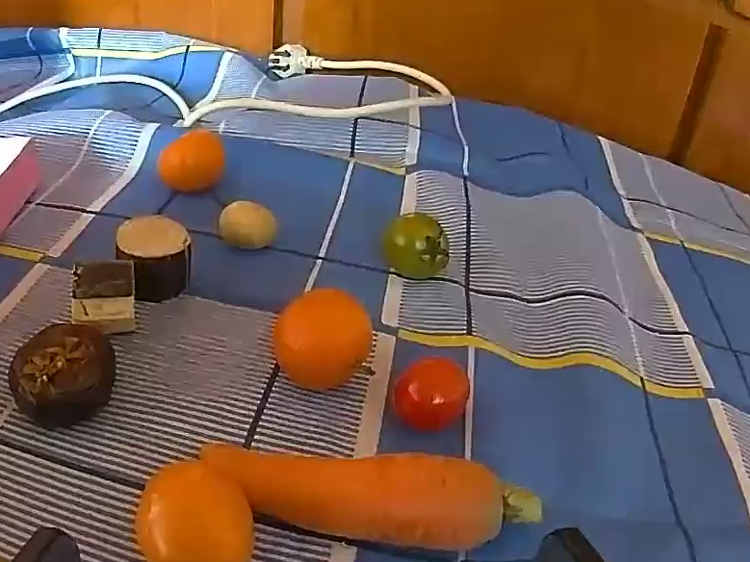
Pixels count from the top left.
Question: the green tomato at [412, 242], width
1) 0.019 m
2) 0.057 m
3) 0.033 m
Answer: 3

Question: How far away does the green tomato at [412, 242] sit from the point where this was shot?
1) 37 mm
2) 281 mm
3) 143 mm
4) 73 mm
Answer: 2

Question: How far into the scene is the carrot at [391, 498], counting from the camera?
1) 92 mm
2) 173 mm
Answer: 2

